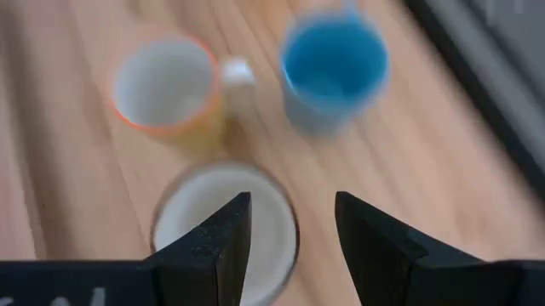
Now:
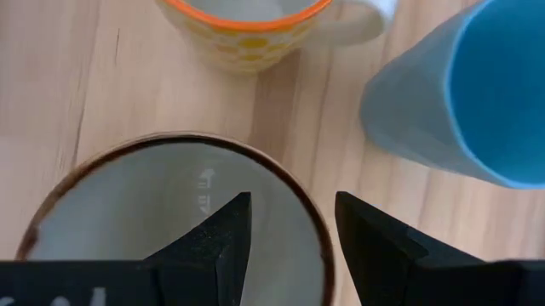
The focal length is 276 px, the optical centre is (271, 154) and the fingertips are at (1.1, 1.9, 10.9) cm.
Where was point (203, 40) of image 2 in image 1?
[178, 143]
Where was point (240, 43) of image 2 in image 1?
[196, 134]
